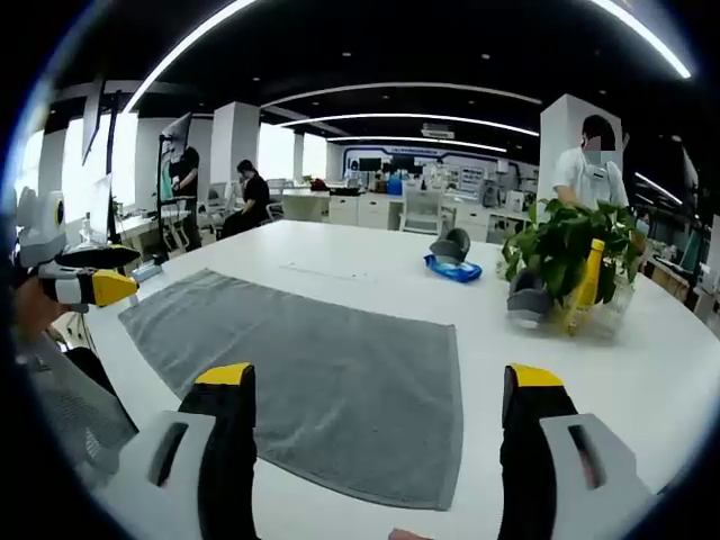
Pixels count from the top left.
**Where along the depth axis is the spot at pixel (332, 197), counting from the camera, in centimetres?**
301.3

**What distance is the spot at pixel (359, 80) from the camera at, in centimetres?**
328.2

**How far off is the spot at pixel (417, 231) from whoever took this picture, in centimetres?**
281.2

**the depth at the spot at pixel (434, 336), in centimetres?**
39.6

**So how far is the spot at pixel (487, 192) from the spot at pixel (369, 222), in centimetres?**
181.7

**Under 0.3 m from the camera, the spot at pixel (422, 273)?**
no

